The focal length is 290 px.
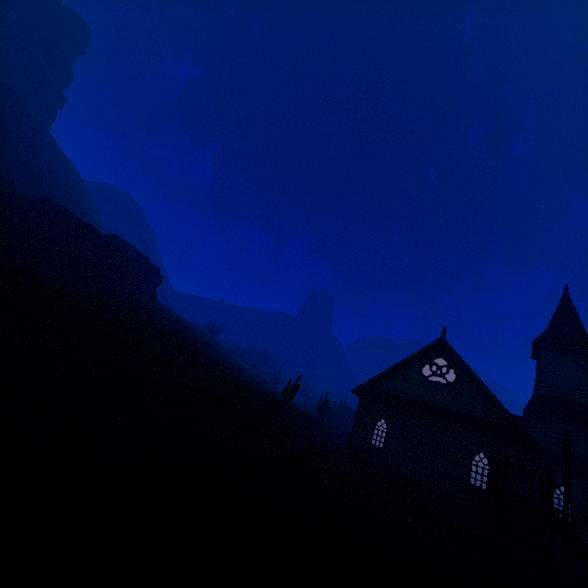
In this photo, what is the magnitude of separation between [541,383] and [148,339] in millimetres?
28721

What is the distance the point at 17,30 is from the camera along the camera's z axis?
50344 millimetres

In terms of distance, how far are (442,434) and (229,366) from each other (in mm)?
23718

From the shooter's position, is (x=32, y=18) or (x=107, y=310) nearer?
(x=107, y=310)

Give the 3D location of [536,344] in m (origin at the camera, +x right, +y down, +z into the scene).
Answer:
(19.48, 4.03, 23.66)

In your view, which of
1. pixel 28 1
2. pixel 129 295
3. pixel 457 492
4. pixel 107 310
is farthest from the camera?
pixel 28 1

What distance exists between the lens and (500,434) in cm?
1688

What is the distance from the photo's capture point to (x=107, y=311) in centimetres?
1978

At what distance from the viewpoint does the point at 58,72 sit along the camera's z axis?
5478 cm

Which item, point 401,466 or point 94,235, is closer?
point 401,466

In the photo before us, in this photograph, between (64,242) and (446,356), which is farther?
(64,242)

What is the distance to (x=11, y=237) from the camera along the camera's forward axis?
21.4 meters

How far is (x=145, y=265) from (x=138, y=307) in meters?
16.5

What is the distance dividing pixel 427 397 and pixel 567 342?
12.4 metres

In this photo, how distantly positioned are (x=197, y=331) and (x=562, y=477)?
51.2 metres

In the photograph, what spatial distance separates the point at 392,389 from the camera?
21625mm

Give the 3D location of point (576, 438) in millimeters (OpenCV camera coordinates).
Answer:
(18888, 9675, 19656)

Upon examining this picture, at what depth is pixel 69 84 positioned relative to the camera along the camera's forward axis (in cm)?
5709

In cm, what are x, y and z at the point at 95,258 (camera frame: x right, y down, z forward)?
(-1970, -350, 2912)

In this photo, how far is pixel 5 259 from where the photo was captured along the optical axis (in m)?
18.2

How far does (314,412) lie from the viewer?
53.3 m

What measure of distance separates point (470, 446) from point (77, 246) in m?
36.1

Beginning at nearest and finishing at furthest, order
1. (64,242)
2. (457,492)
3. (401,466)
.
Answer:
(457,492)
(401,466)
(64,242)
